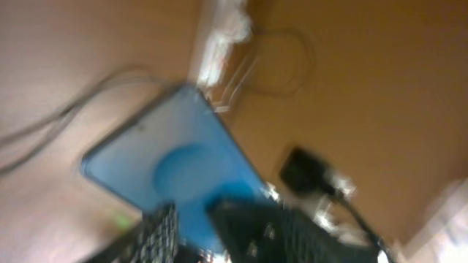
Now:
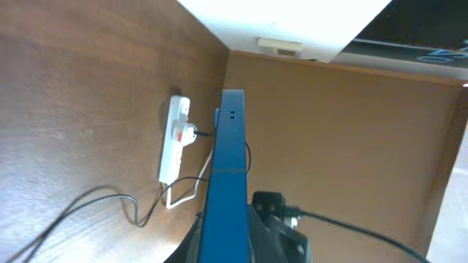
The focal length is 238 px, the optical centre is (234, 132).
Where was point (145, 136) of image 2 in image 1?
[192, 16]
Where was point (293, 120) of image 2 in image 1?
[356, 39]
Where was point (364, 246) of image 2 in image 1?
[393, 187]
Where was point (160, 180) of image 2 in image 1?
[200, 77]
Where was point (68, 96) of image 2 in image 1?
out of view
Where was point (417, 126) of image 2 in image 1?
out of view
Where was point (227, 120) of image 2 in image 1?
moved
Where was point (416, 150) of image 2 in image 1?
out of view
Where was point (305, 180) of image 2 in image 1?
[350, 111]
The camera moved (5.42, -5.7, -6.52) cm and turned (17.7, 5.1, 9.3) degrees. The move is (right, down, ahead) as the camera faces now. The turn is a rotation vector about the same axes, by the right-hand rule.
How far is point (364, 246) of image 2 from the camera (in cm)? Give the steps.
Match in image 1: (393, 187)
Lens distortion: small
Corrected for the turn = (393, 187) rotated by (-17.7, -5.1, -9.3) degrees = (392, 239)
Disparity in x = 392 - 364 = 28 px
Pixels from centre = 392 - 234 = 158 px
Depth = (focal length * move right - pixels from centre * move ahead) / disparity = (238 * 5.42 - 158 * (-6.52)) / 28 = (1289.96 - (-1030.16)) / 28 = 2320.12 / 28 = 82.9 cm
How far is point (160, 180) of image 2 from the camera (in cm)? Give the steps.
Match in image 1: (200, 77)
Lens distortion: small
Corrected for the turn = (200, 77) rotated by (-17.7, -5.1, -9.3) degrees = (176, 159)
Disparity in y = 159 - 180 = -21 px
Pixels from centre = 159 - 132 = 27 px
Depth = (focal length * move down - pixels from centre * move ahead) / disparity = (238 * (-5.7) - 27 * (-6.52)) / (-21) = (-1356.6 - (-176.04)) / (-21) = -1180.56 / (-21) = 56.2 cm
